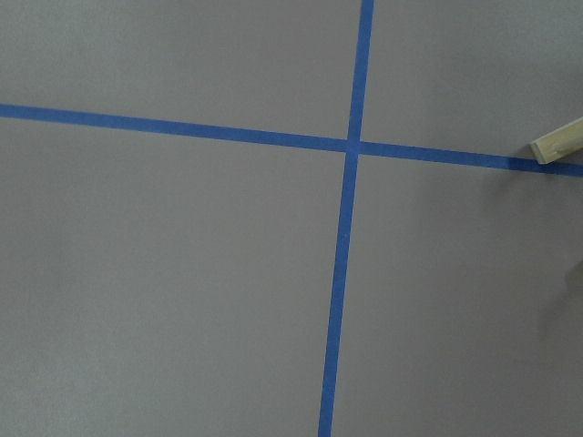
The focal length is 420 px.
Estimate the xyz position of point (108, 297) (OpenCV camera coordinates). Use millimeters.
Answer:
(-139, 58, 322)

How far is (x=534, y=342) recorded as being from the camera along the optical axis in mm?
324

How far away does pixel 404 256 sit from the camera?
324 mm

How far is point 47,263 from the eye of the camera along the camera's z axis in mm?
322

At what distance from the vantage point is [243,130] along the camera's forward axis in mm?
323

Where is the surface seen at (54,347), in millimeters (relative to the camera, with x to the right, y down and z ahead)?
(-181, 96, 321)

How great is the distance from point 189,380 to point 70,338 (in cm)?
9.5

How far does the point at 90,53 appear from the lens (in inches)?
12.70

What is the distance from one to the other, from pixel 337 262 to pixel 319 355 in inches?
2.84

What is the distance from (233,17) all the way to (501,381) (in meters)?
0.346

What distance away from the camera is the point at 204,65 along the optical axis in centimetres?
32.4

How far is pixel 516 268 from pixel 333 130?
0.175m

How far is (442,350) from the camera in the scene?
0.324 meters

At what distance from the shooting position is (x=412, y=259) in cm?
32.4

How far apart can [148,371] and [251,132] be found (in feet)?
0.651

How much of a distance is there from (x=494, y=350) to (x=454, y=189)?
0.417 ft

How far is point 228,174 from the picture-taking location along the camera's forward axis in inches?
12.71

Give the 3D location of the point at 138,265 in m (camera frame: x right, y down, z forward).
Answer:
(-0.116, 0.034, 0.322)
